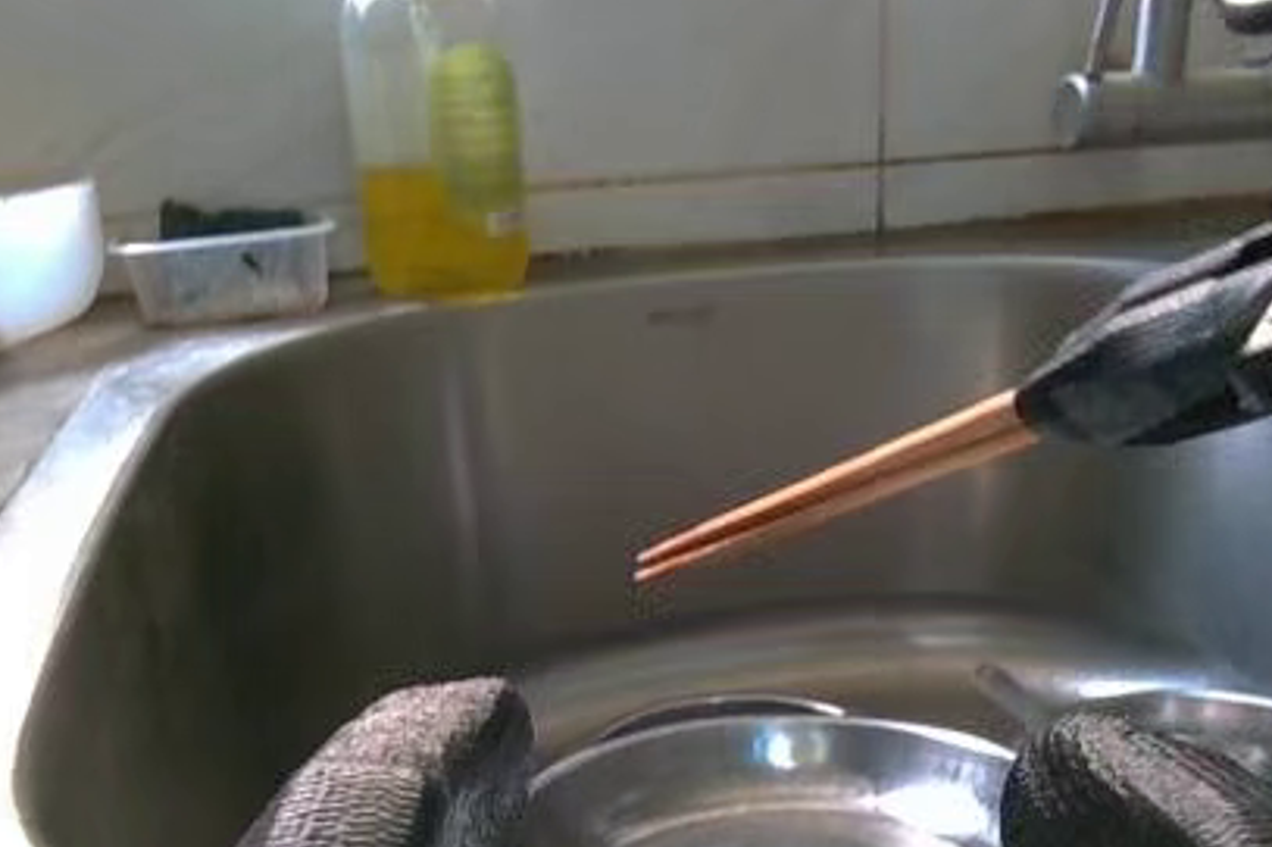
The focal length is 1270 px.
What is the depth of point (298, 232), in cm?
49.2
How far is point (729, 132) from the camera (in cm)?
60.3
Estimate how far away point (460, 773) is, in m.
0.09
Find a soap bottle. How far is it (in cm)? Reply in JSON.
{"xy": [435, 120], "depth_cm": 50.4}
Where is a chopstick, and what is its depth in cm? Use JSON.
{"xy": [976, 432], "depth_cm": 28.1}
